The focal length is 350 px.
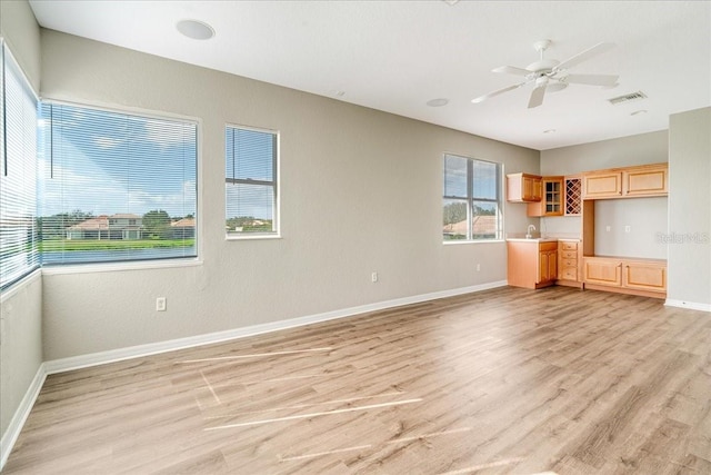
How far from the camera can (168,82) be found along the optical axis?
3479 millimetres

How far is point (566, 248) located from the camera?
6.99 meters

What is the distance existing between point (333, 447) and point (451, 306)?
364 cm

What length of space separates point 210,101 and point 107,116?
0.94 m

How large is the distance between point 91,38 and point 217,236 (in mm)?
2037

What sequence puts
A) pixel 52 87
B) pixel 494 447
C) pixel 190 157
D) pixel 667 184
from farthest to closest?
pixel 667 184
pixel 190 157
pixel 52 87
pixel 494 447

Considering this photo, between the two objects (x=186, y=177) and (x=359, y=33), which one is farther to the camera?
(x=186, y=177)

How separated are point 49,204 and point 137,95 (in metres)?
1.23

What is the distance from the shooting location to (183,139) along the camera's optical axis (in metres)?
3.62

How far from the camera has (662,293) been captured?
5.71 meters

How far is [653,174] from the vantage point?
5.84 metres

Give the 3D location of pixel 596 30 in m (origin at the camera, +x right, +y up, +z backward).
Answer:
(2.01, 1.73, -2.96)

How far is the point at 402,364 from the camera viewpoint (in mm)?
3148

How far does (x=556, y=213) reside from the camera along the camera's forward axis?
7.35m

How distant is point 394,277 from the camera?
5305 millimetres

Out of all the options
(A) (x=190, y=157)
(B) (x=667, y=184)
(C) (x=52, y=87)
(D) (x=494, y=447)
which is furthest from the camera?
(B) (x=667, y=184)

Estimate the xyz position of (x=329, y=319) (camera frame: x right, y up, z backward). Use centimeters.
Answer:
(-34, -106, -458)

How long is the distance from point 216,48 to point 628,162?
7.16m

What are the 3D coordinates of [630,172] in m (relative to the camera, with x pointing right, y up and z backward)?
(4.73, 1.11, -6.09)

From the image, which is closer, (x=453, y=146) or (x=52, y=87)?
(x=52, y=87)

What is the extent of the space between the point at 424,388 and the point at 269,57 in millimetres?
3300

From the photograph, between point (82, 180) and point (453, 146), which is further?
point (453, 146)

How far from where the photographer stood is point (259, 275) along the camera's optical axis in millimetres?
4039
